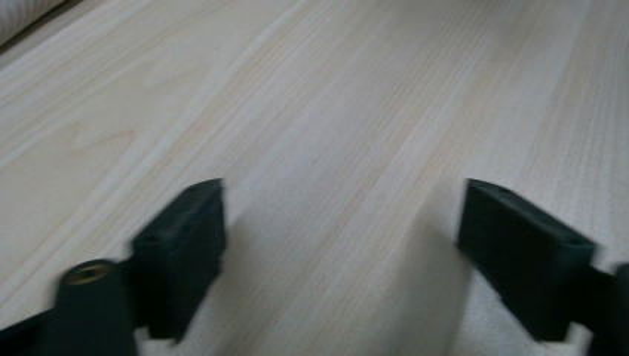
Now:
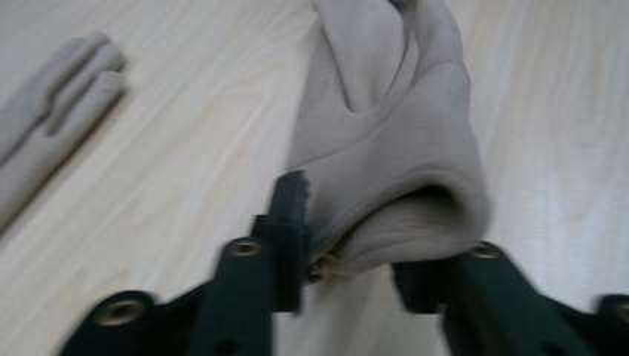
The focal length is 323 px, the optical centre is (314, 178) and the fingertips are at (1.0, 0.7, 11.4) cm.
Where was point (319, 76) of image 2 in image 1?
out of view
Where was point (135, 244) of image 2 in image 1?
[146, 105]
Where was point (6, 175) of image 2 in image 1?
out of view
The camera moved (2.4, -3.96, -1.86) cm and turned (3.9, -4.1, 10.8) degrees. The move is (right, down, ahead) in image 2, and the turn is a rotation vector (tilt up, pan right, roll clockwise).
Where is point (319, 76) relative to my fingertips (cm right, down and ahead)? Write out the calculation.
Same point in image 1: out of view, so can't triangulate
Depth by eye: about 18.3 cm
Right of the camera = (x - centre x) * depth / focal length = (319 - 314) * 18.3 / 323 = 0.3 cm
Down from the camera = (y - centre y) * depth / focal length = (76 - 178) * 18.3 / 323 = -5.8 cm
From the fingertips = (right, down, depth) - fingertips = (0.3, -5.8, 18.3) - (1.0, 0.7, 11.4) = (-0.7, -6.5, 6.9) cm
Would the fingertips close on that exact spot? no
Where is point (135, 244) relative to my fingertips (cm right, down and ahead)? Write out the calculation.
Same point in image 1: (146, 105)
Lens distortion: small
With the camera's turn undone = (146, 105) rotated by (-3.9, 4.1, -10.8) degrees = (168, 159)
Parallax in y = 159 - 244 = -85 px
Pixels from centre = 159 - 178 = -19 px
Depth = (focal length * move down - pixels from centre * move ahead) / parallax = (323 * (-3.96) - (-19) * (-1.86)) / (-85) = (-1279.08 - 35.34) / (-85) = -1314.42 / (-85) = 15.5 cm
Right of the camera = (x - centre x) * depth / focal length = (135 - 314) * 15.5 / 323 = -8.6 cm
Down from the camera = (y - centre y) * depth / focal length = (244 - 178) * 15.5 / 323 = 3.2 cm
From the fingertips = (right, down, depth) - fingertips = (-8.6, 3.2, 15.5) - (1.0, 0.7, 11.4) = (-9.6, 2.5, 4.1) cm
Would the fingertips close on that exact spot? no
